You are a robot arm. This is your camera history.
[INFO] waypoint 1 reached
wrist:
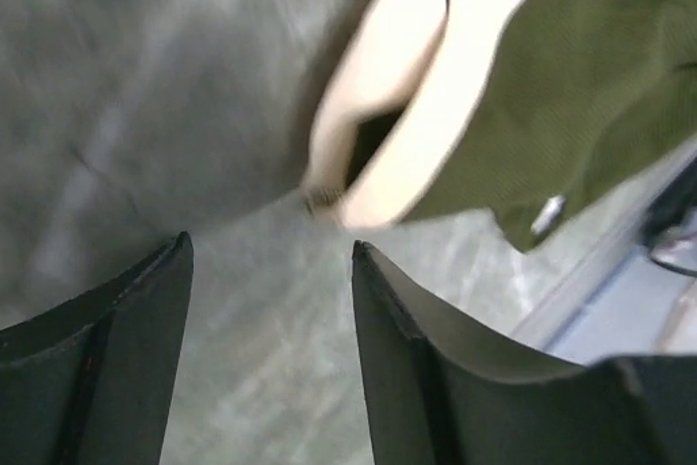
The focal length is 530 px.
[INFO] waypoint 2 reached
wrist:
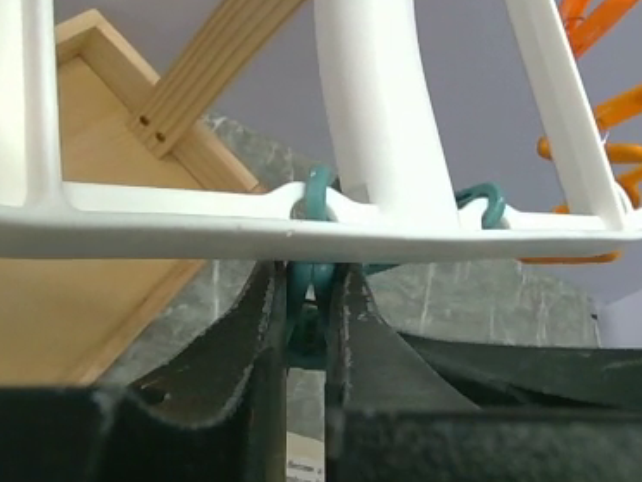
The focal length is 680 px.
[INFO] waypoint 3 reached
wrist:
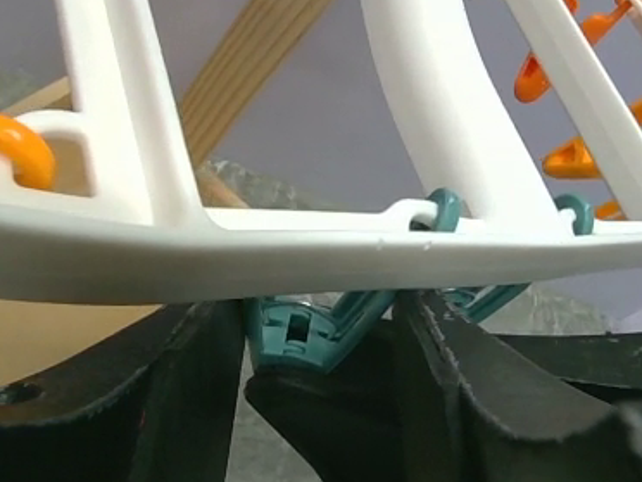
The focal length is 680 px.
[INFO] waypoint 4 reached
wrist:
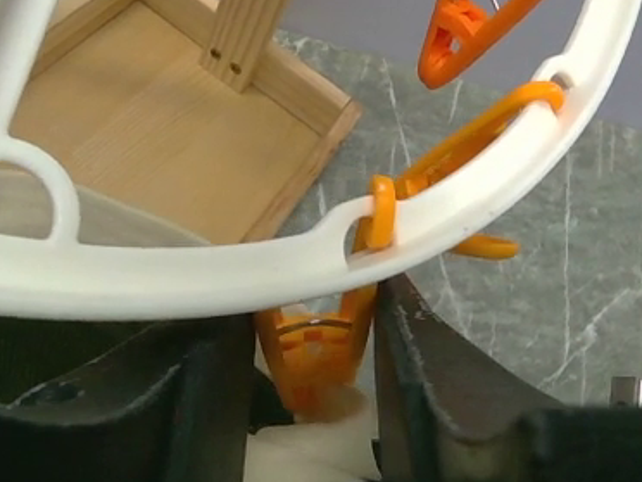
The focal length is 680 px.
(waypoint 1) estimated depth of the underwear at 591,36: 213 mm
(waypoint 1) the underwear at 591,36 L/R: right
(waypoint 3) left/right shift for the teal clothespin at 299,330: 5 mm left
